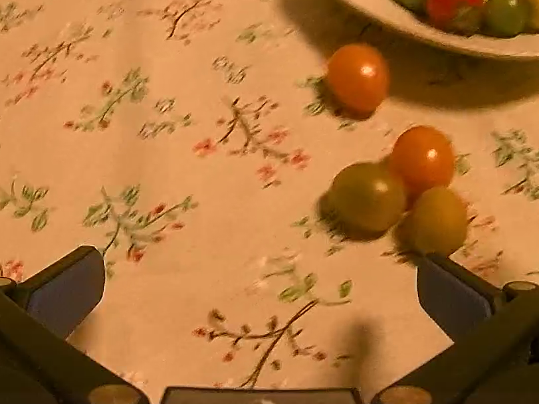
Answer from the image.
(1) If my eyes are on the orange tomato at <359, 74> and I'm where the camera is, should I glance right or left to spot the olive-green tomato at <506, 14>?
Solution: Right
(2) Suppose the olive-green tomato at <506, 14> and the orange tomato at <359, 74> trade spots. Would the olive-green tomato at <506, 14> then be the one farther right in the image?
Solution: No
